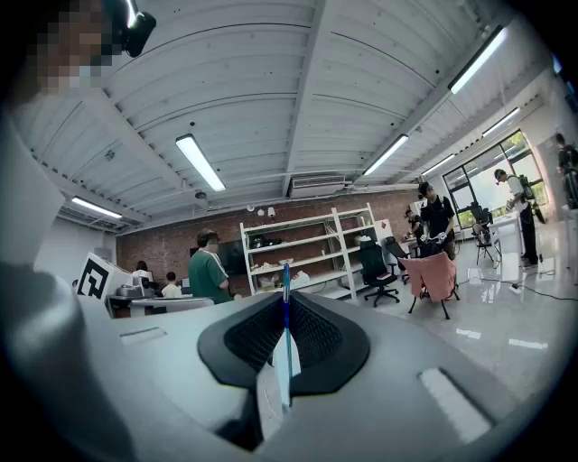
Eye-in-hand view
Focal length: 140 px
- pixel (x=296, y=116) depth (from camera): 1.30 m
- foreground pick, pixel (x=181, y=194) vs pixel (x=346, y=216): pixel (x=181, y=194)
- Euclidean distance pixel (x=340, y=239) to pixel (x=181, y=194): 3.55 m
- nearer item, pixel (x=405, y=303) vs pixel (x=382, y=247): pixel (x=405, y=303)
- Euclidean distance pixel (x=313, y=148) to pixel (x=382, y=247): 2.62 m
